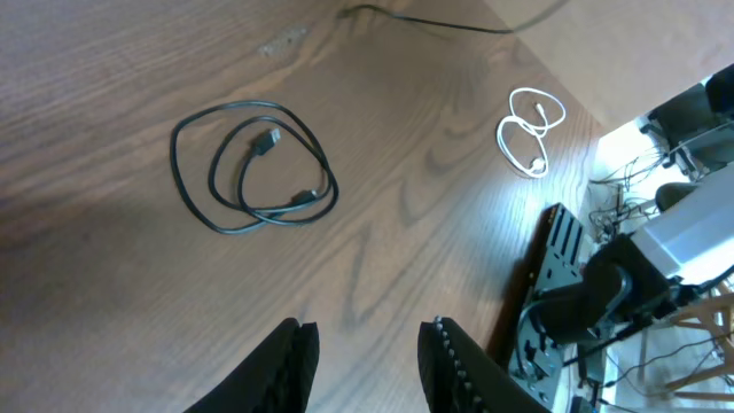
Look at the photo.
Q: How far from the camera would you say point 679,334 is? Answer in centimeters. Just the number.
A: 207.2
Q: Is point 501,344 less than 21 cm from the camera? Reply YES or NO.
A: NO.
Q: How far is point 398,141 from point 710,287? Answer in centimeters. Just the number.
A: 34.3
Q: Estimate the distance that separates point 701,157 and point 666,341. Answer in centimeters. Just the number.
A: 177.0
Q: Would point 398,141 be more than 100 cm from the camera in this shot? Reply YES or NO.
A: NO.
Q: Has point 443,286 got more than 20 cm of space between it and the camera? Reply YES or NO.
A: YES.
